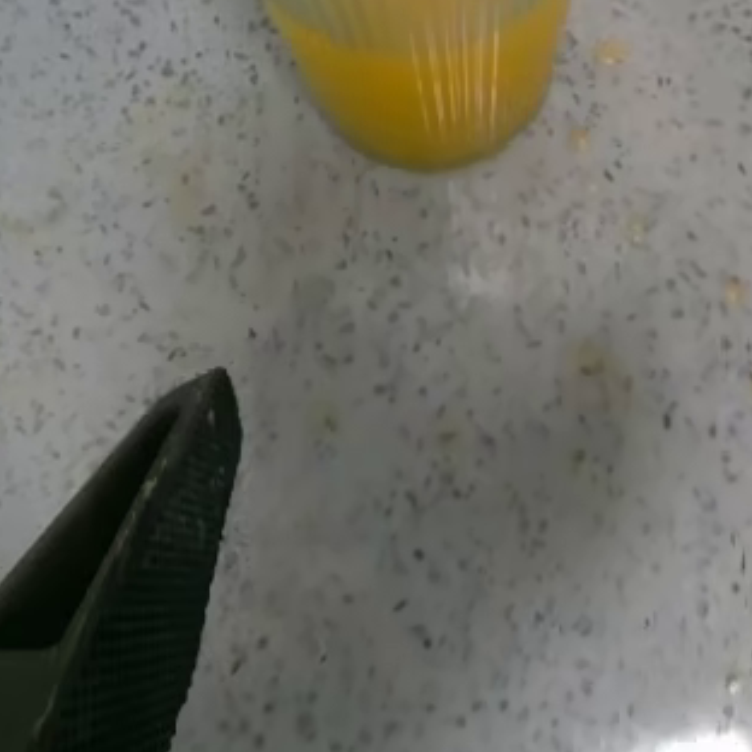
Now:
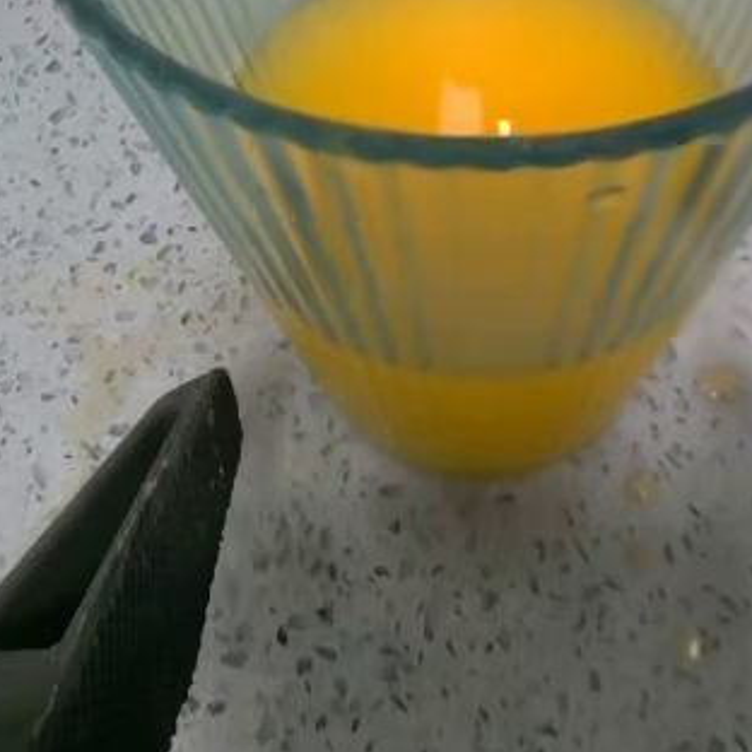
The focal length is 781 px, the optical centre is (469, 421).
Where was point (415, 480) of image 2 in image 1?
[423, 181]
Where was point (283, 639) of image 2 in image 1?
[372, 306]
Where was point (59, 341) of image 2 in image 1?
[137, 165]
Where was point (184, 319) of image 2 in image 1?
[220, 121]
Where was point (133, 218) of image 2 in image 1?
[151, 60]
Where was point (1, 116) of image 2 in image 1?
[11, 12]
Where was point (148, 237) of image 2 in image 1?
[167, 71]
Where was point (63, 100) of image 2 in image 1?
out of view
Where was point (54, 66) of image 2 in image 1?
out of view
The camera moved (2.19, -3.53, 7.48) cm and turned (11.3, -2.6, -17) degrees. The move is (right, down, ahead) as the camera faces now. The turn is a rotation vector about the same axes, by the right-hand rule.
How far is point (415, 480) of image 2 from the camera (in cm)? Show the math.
Same point in image 1: (423, 181)
Lens distortion: small
Without the rotation = (423, 181) rotated by (-11.3, 2.6, 17) degrees = (506, 342)
Shift in y = 342 - 480 = -138 px
Pixels from centre = 342 - 421 = -79 px
Depth = (focal length * move down - pixels from centre * move ahead) / shift = (781 * (-3.53) - (-79) * 7.48) / (-138) = (-2756.93 - (-590.92)) / (-138) = -2166.01 / (-138) = 15.7 cm
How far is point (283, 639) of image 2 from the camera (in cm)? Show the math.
Same point in image 1: (372, 306)
Lens distortion: small
Without the rotation = (372, 306) rotated by (-11.3, 2.6, 17) degrees = (423, 441)
Shift in y = 441 - 639 = -198 px
Pixels from centre = 441 - 421 = 20 px
Depth = (focal length * move down - pixels from centre * move ahead) / shift = (781 * (-3.53) - 20 * 7.48) / (-198) = (-2756.93 - 149.6) / (-198) = -2906.53 / (-198) = 14.7 cm
